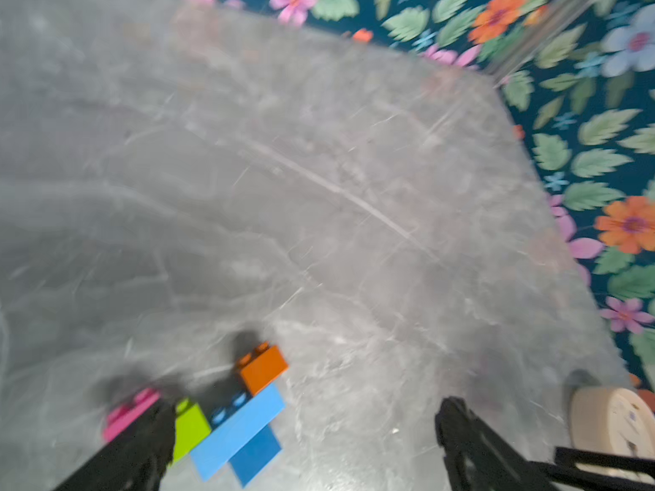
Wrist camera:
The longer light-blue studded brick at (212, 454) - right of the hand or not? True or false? false
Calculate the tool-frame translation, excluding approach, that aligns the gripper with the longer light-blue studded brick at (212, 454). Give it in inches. 2.5 in to the left / 4.0 in down
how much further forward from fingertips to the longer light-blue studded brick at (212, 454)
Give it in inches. 1.7 in
